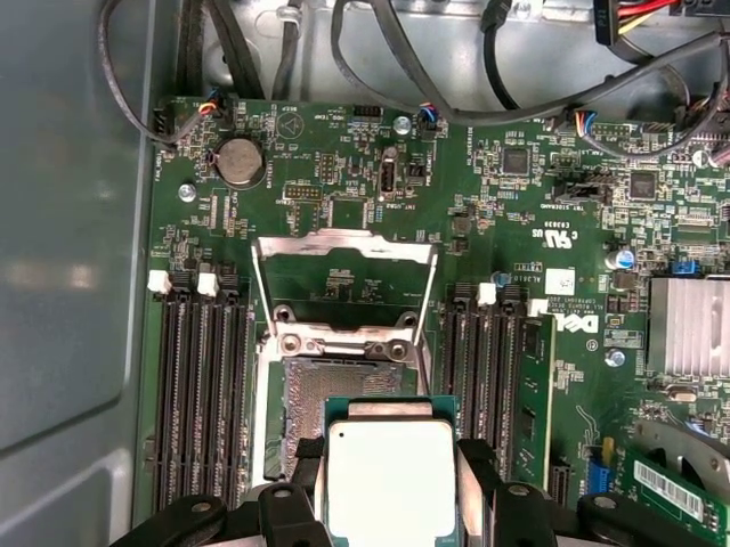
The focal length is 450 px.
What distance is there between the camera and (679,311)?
0.19m

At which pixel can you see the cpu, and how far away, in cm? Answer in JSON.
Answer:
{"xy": [390, 470], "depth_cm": 14.0}

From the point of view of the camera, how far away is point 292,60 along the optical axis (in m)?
0.22

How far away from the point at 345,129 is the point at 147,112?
0.283 feet

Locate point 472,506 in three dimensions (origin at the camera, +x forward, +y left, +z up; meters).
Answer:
(0.122, -0.029, -0.062)

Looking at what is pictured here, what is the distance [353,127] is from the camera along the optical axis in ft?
0.67

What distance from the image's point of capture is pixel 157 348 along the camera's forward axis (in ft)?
0.65

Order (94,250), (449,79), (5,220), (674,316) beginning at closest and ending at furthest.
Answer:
1. (5,220)
2. (94,250)
3. (674,316)
4. (449,79)

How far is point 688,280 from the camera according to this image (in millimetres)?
189

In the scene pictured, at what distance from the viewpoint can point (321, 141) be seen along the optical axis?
20.2 centimetres

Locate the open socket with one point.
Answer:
(337, 393)

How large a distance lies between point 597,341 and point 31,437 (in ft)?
0.71

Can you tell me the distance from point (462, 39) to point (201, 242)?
0.514 feet

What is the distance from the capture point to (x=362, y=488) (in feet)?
0.46

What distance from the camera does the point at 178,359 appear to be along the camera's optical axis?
19.8 centimetres

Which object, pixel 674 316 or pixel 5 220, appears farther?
pixel 674 316

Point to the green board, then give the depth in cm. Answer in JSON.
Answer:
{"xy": [525, 205], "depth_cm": 20.2}

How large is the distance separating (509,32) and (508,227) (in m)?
0.10

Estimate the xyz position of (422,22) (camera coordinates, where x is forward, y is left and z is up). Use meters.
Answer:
(0.216, -0.028, 0.124)

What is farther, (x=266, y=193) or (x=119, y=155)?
(x=266, y=193)
